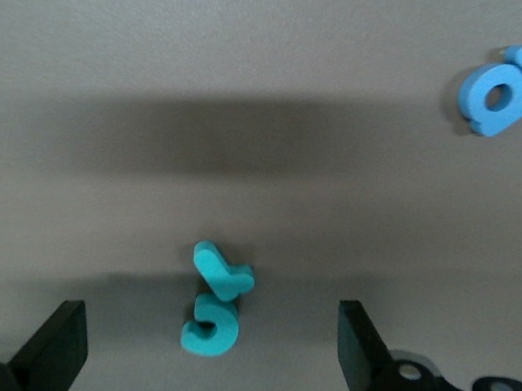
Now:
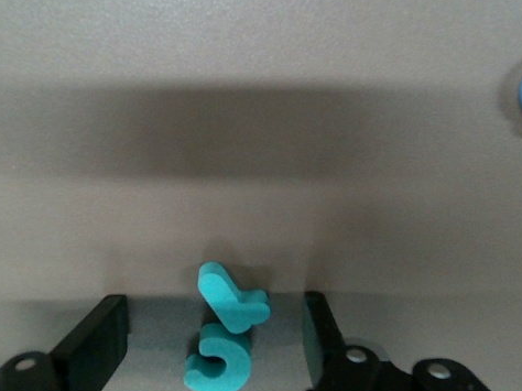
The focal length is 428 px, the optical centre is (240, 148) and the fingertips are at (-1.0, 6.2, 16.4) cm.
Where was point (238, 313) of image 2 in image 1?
[227, 284]
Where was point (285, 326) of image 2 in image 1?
[268, 294]
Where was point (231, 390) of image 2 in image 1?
[222, 350]
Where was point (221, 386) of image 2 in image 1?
[213, 346]
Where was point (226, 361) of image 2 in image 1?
[217, 325]
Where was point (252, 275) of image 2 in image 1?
[238, 252]
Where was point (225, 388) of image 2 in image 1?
[216, 348]
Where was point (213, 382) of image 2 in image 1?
[205, 344]
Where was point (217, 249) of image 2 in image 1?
[209, 230]
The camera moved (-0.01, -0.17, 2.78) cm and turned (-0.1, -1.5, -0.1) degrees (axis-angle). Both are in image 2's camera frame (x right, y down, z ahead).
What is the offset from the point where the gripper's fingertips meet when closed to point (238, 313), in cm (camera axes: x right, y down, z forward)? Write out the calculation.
In image 1: (227, 284)
Lens distortion: small
Without the rotation = (227, 284) rotated by (0.1, 1.5, 0.1) degrees = (238, 283)
Shift in y = 283 - 313 = -30 px
Pixels from centre = 283 - 148 = 135 px
Depth = (focal length · move down - pixels from centre · move ahead) / shift = (428 · (-0.17) - 135 · 2.78) / (-30) = (-72.76 - 375.3) / (-30) = -448.06 / (-30) = 14.9 cm
Right of the camera = (x - centre x) · depth / focal length = (238 - 240) · 14.9 / 428 = -0.1 cm
Down from the camera = (y - centre y) · depth / focal length = (313 - 148) · 14.9 / 428 = 5.7 cm
Offset = (right, down, depth) - fingertips = (-0.1, 5.7, 14.9) - (-1.0, 6.2, 16.4) = (0.9, -0.5, -1.5) cm
Would the fingertips close on that exact spot? yes
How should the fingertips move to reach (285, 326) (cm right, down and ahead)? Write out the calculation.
In image 1: (268, 294)
Lens distortion: small
Without the rotation = (268, 294) rotated by (0.1, 1.5, 0.1) degrees = (279, 294)
Shift in y = 294 - 326 = -32 px
Pixels from centre = 294 - 148 = 146 px
Depth = (focal length · move down - pixels from centre · move ahead) / shift = (428 · (-0.17) - 146 · 2.78) / (-32) = (-72.76 - 405.88) / (-32) = -478.64 / (-32) = 15.0 cm
Right of the camera = (x - centre x) · depth / focal length = (285 - 240) · 15.0 / 428 = 1.6 cm
Down from the camera = (y - centre y) · depth / focal length = (326 - 148) · 15.0 / 428 = 6.2 cm
Offset = (right, down, depth) - fingertips = (1.6, 6.2, 15.0) - (-1.0, 6.2, 16.4) = (2.6, 0.0, -1.4) cm
Would the fingertips close on that exact spot? maybe
